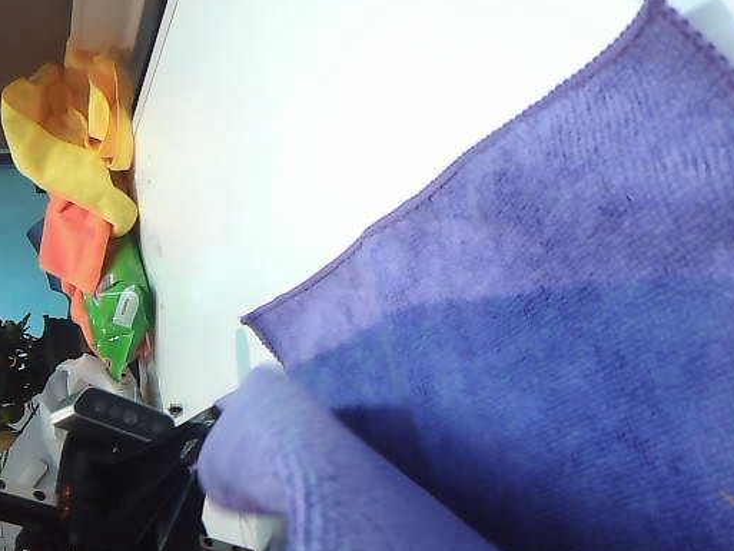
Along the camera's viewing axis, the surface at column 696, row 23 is 13.2 cm out.
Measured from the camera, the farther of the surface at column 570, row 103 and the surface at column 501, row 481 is the surface at column 501, row 481.
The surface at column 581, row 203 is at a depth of 16.5 cm.
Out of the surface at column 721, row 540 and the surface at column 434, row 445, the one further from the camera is the surface at column 434, row 445.
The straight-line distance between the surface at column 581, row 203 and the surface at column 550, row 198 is 1.1 cm.
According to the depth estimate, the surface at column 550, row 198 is 17.4 cm from the camera.
